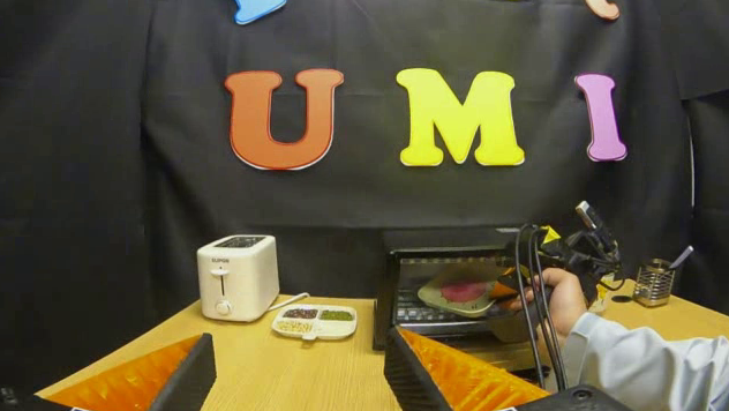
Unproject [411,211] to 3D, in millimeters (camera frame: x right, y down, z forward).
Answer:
(117, 19, 914)

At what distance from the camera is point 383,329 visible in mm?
548

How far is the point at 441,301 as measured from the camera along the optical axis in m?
0.633

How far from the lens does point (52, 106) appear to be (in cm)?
54.5

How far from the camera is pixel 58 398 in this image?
0.212 feet

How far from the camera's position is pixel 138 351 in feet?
1.518

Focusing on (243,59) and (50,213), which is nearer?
(50,213)

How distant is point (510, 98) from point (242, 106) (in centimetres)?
72.9

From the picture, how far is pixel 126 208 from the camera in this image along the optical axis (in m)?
0.784

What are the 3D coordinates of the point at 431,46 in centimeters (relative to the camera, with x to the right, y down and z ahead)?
(20.1, -48.6, 91.7)

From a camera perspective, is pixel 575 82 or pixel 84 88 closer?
pixel 84 88

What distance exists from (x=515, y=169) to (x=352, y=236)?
1.539ft

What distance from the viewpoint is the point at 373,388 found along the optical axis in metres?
0.440

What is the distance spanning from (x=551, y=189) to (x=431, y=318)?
560 mm

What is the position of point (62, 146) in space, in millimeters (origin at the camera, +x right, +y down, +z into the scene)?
(-642, -136, 587)

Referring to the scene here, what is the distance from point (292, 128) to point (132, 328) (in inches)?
29.52

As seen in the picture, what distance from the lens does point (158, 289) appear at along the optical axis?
0.906 metres

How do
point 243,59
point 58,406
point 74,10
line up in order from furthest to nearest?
point 243,59, point 74,10, point 58,406

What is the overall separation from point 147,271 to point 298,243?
42.7 cm

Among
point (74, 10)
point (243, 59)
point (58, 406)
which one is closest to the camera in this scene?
point (58, 406)

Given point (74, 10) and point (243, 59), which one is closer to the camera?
point (74, 10)

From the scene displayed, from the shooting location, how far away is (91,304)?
2.199 feet

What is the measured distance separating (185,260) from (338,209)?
1.498 feet
